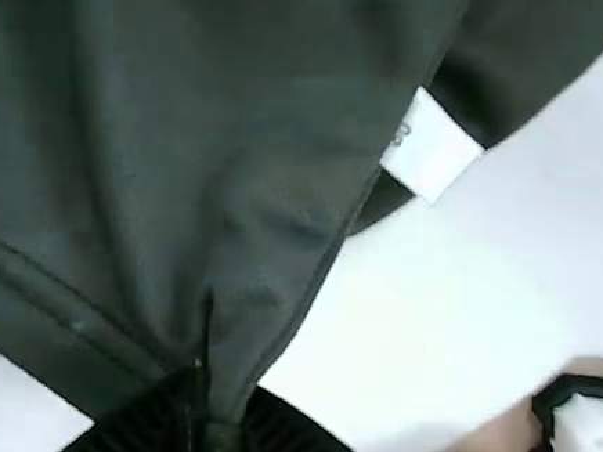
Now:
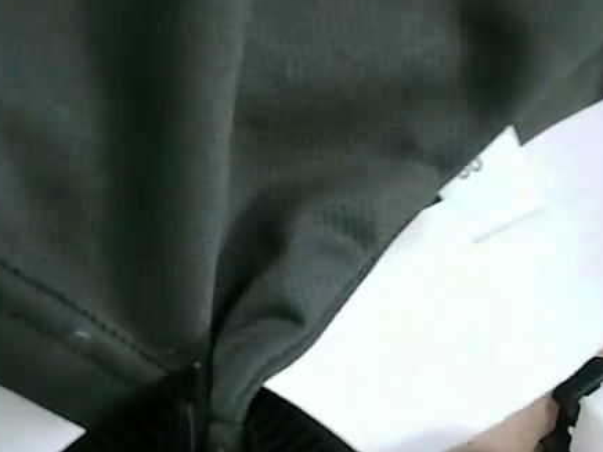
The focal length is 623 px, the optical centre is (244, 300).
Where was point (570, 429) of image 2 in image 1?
[551, 440]
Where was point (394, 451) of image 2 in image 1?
[376, 451]
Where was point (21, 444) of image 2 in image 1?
[53, 424]
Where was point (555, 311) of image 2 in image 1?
[511, 327]
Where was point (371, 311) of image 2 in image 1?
[334, 323]
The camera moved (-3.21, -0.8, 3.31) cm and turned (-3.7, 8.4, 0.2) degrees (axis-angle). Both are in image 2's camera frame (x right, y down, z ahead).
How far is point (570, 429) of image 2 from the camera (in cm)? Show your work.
Match in image 1: (551, 440)
Lens distortion: small
Without the rotation = (551, 440) rotated by (3.7, -8.4, -0.2) degrees = (442, 391)
Disparity in x = 442 - 570 = -128 px
Pixels from centre = 442 - 244 = 198 px
Depth = (focal length * move right - pixels from centre * move ahead) / disparity = (623 * (-3.21) - 198 * 3.31) / (-128) = (-1999.83 - 655.38) / (-128) = -2655.21 / (-128) = 20.7 cm
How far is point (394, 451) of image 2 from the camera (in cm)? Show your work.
Match in image 1: (376, 451)
Lens distortion: small
Without the rotation = (376, 451) rotated by (3.7, -8.4, -0.2) degrees = (282, 406)
Disparity in x = 282 - 394 = -112 px
Pixels from centre = 282 - 244 = 38 px
Depth = (focal length * move right - pixels from centre * move ahead) / disparity = (623 * (-3.21) - 38 * 3.31) / (-112) = (-1999.83 - 125.78) / (-112) = -2125.61 / (-112) = 19.0 cm
